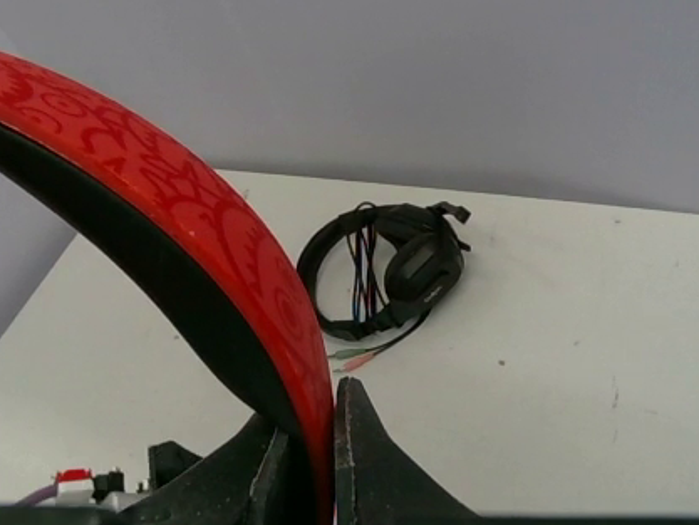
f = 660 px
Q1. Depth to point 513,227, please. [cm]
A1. 75.3 cm

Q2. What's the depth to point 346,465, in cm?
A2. 10.0 cm

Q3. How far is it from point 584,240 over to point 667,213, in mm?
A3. 90 mm

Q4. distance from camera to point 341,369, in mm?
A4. 706 mm

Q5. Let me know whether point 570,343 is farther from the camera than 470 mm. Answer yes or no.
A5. yes

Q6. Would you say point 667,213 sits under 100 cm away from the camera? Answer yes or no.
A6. yes

